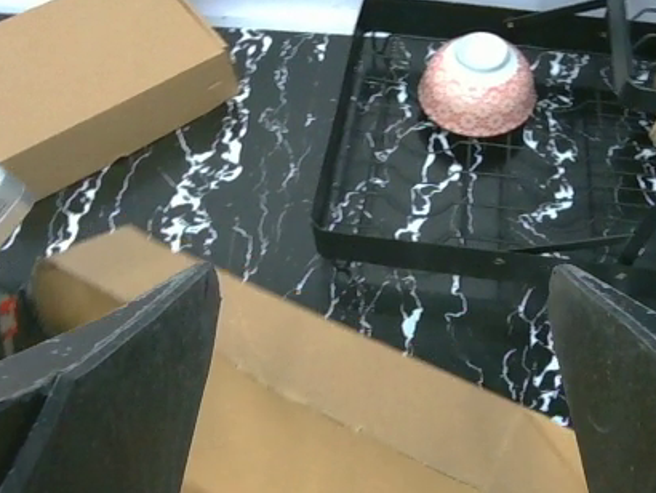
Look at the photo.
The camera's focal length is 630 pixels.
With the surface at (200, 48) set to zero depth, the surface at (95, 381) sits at -528 millimetres.
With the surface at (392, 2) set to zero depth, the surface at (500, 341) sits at -110 millimetres.
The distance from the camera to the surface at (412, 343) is 518 millimetres.
